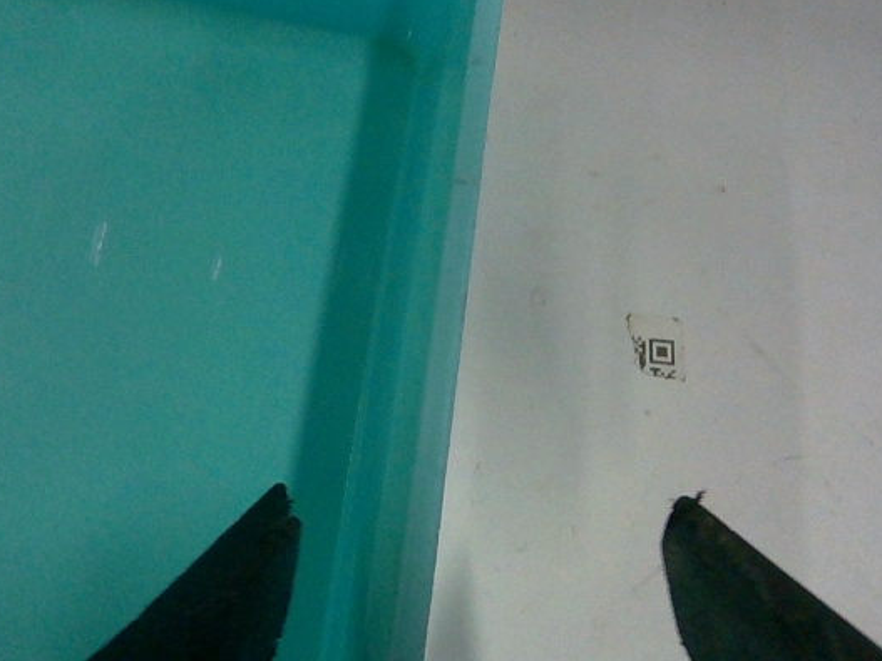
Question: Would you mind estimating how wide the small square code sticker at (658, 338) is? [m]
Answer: About 0.015m.

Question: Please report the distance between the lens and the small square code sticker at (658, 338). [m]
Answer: About 0.194m.

